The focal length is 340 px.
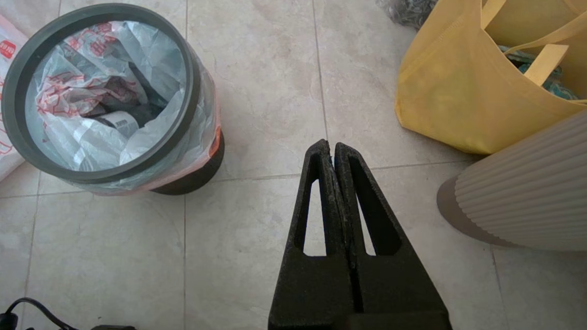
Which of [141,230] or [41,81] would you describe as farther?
[141,230]

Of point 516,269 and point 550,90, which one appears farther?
point 516,269

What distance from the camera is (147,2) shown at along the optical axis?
0.812 m

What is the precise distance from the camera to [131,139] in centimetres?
46.2

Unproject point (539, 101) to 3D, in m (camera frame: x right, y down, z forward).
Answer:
(0.302, -0.077, 0.397)

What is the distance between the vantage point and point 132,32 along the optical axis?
49.9 centimetres

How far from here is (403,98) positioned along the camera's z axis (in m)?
0.689

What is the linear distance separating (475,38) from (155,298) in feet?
2.279

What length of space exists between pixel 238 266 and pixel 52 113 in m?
0.399

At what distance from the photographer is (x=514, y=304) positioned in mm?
620

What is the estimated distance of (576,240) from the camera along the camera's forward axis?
0.398 m

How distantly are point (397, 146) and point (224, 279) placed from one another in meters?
0.444

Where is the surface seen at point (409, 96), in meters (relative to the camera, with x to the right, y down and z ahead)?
(0.234, -0.138, 0.668)

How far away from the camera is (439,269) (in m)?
0.642

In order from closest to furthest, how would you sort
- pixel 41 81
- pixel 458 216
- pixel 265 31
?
pixel 41 81, pixel 458 216, pixel 265 31

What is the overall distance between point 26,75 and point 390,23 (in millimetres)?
696

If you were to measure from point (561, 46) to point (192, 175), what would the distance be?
59.7 centimetres

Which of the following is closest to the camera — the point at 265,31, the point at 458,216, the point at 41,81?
the point at 41,81

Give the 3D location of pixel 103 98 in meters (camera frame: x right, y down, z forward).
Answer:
(-0.306, -0.107, 0.548)

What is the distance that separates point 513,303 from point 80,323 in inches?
32.46

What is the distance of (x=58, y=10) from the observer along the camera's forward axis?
823 millimetres

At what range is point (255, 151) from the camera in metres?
0.717
